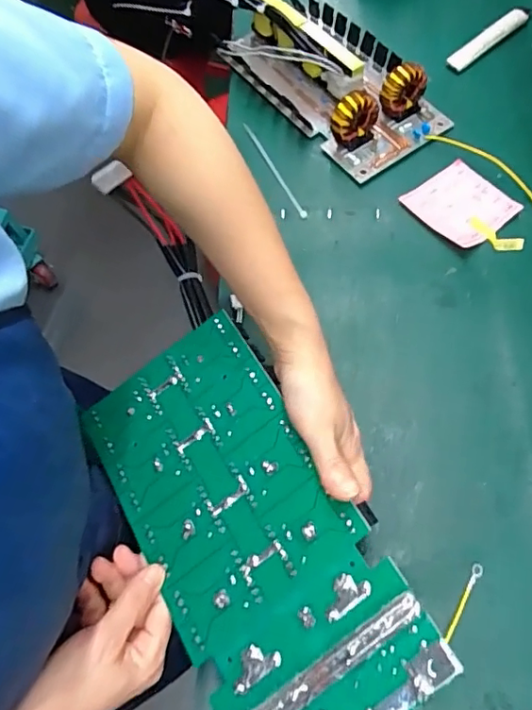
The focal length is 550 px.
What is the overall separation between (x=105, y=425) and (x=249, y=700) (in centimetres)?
19.5

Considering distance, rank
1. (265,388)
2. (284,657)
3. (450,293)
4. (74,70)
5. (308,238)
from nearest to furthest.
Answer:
1. (74,70)
2. (284,657)
3. (265,388)
4. (450,293)
5. (308,238)

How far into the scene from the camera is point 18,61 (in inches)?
9.68

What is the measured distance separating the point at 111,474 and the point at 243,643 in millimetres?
140

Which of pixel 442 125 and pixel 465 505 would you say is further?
pixel 442 125

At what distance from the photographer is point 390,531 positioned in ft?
1.303

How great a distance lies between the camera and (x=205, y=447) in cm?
38.3

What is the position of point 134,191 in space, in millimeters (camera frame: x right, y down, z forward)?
(-107, -140, 458)

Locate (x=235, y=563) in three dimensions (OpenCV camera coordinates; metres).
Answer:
(-0.016, 0.124, 0.353)

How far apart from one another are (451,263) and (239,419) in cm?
24.1

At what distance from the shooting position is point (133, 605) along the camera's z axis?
347 mm

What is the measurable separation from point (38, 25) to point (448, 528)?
1.295 feet

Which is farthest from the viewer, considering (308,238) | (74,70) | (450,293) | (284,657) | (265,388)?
(308,238)

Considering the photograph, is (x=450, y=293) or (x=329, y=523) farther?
(x=450, y=293)

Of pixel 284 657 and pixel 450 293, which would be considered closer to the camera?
pixel 284 657

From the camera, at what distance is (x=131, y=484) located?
0.392 meters

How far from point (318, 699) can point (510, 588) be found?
0.152 metres

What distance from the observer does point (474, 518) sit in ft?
1.290

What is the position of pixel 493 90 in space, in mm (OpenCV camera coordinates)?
(255, -296, 556)

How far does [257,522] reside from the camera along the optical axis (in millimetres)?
355

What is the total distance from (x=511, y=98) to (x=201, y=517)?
525 millimetres

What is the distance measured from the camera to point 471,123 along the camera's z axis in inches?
21.56

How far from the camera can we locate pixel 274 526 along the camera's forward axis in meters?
0.350
